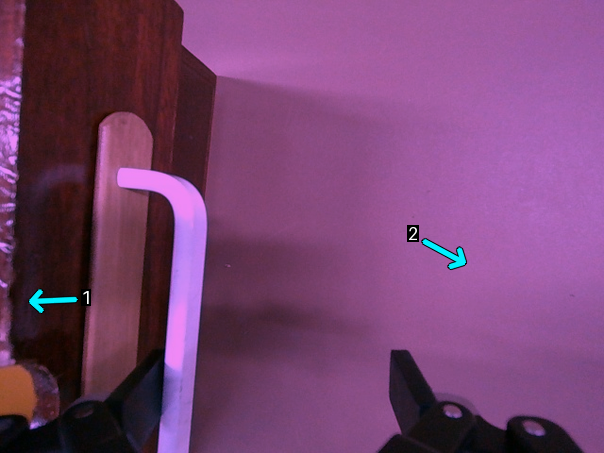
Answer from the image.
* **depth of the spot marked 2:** 252 millimetres
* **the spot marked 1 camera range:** 118 millimetres
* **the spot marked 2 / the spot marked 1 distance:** 240 millimetres
